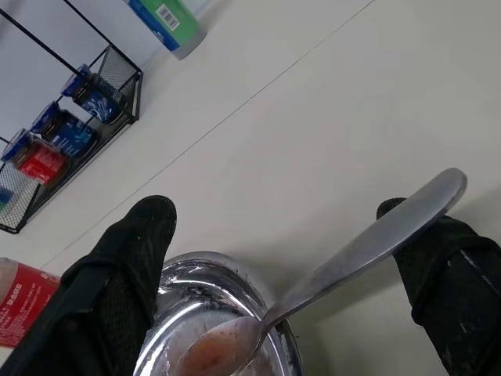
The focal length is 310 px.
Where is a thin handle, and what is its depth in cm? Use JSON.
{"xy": [432, 201], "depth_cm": 7.5}
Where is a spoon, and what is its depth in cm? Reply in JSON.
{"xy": [225, 350], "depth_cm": 11.6}
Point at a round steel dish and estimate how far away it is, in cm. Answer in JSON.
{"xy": [206, 290], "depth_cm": 15.5}
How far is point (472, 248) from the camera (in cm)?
6.4
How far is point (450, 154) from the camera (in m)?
0.131
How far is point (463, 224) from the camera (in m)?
0.072
